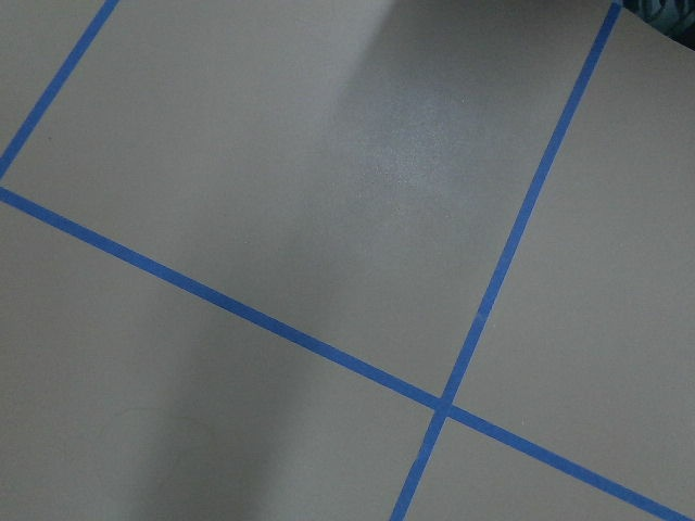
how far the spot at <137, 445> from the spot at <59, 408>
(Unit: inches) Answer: 2.6
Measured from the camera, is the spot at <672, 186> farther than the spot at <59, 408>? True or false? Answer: True
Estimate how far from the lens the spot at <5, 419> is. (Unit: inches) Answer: 14.6
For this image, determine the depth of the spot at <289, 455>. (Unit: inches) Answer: 15.2
